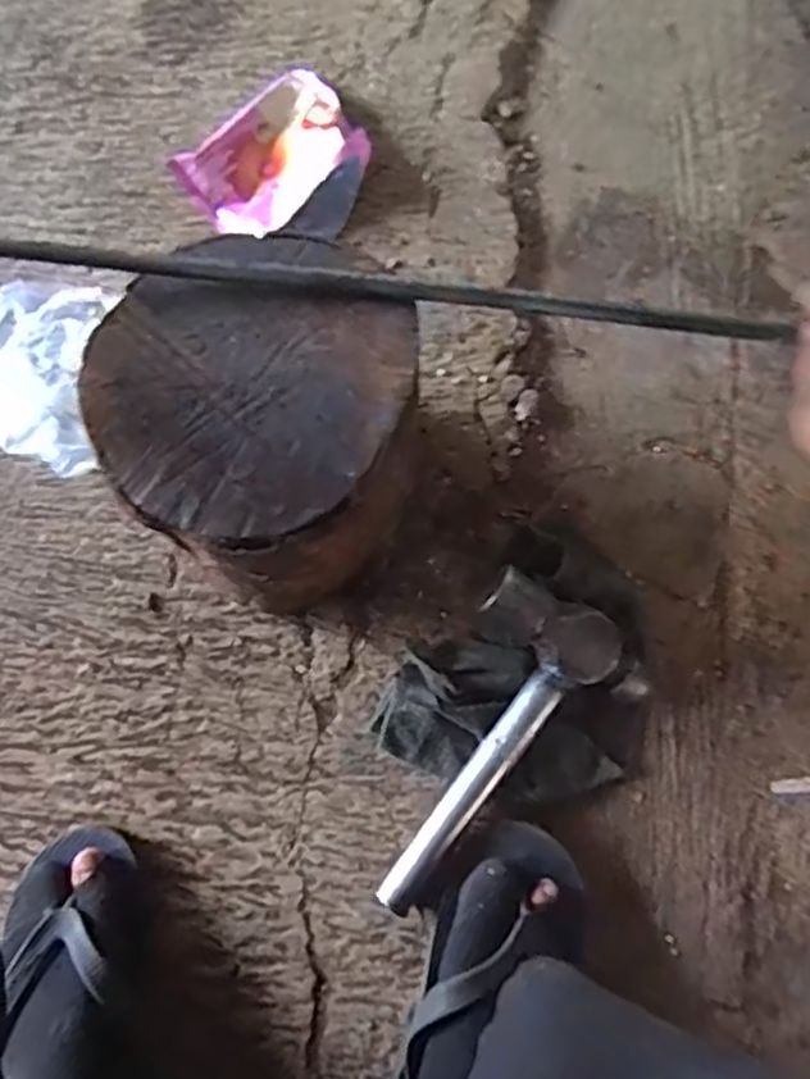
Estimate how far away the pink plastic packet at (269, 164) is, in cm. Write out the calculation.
Opposite edges: (219, 234), (361, 128)
Real size ≈ 15.4 cm
Size in the image = √((361 − 219)² + (234 − 128)²) = 177 px
Focal length ≈ 770 px
Distance = focal length × real size ÷ size in the image = 770 × 15.4 ÷ 177 = 67.0 cm
